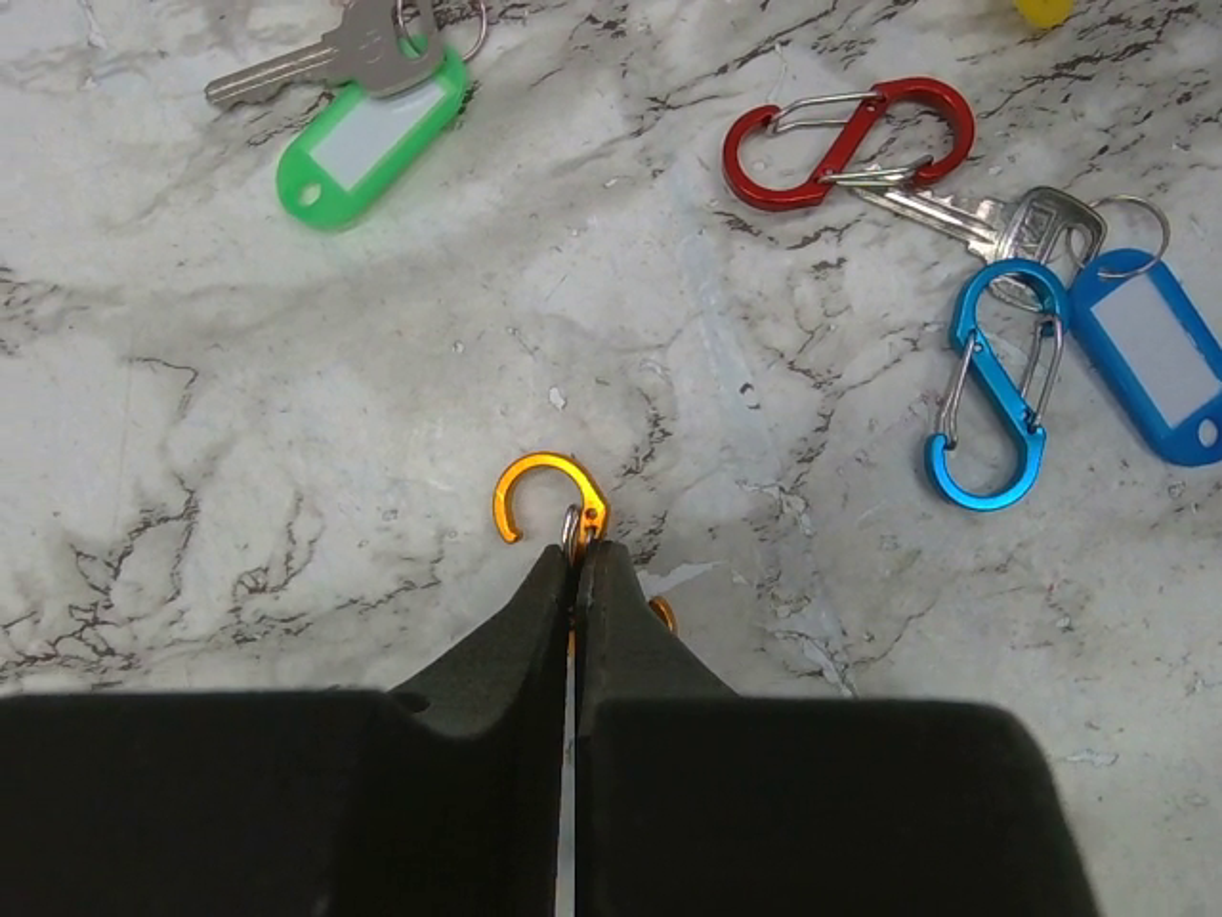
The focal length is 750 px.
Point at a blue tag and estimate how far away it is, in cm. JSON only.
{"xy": [1138, 325], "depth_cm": 15.0}
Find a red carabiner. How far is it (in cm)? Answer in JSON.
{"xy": [923, 90], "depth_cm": 15.1}
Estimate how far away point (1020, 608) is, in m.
0.155
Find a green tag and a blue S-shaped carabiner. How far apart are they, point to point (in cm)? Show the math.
Green tag: at (363, 142), depth: about 15.7 cm
Blue S-shaped carabiner: at (1007, 396), depth: about 15.0 cm
Offset in the image plane: about 14.3 cm
Depth offset = 15.7 - 15.0 = 0.7 cm
Distance = sqrt(offset in the image plane^2 + depth offset^2) = sqrt(14.3^2 + 0.7^2) = 14.3 cm
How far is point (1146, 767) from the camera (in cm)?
15.4
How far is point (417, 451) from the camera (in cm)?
15.9
